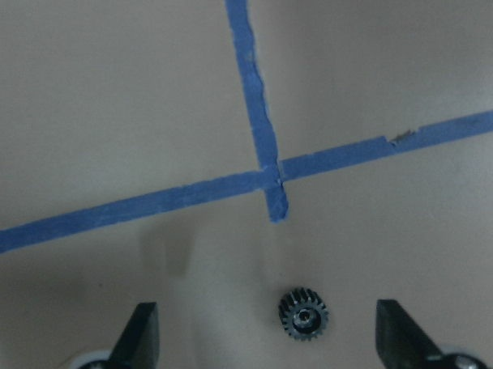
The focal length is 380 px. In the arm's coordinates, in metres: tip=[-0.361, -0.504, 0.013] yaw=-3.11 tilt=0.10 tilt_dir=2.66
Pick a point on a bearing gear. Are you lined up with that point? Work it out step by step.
Bearing gear: pixel (305, 313)
Spot straight below the gripper: (258, 291)
Error right in the picture ≈ 0.022 m
Error up in the picture ≈ -0.010 m
Picture right, in the arm's axes = (cos(yaw), sin(yaw)) = (cos(-3.11), sin(-3.11)) = (-1.000, -0.032)
Picture up, in the arm's axes = (-sin(yaw), cos(yaw)) = (0.032, -1.000)
Move = error right × picture right + error up × picture up = 0.022 × (-1.000, -0.032) + (-0.010) × (0.032, -1.000) = (-0.022, 0.009) m
Goal = tip + move = (-0.361, -0.504) + (-0.022, 0.009) = (-0.383, -0.495) m
Distance to move = √((-0.022)² + 0.009²) = 0.024 m
Lined up (within 0.02 m)? 0.024 ≥ 0.02, so no
